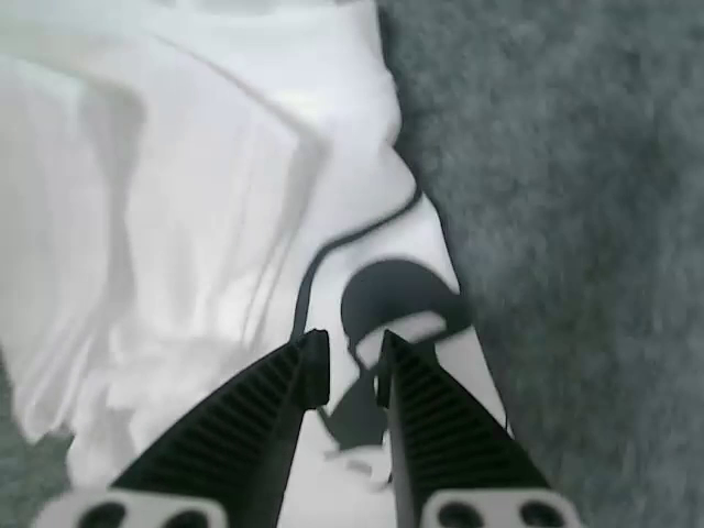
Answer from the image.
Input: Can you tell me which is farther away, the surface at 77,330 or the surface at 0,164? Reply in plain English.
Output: The surface at 77,330 is further.
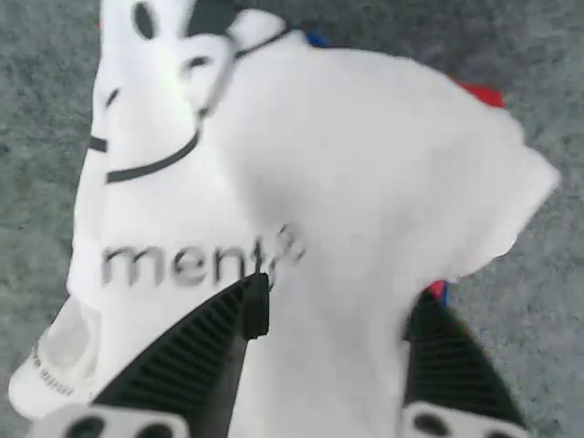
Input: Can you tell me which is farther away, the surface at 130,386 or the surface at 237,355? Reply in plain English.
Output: The surface at 237,355 is further.
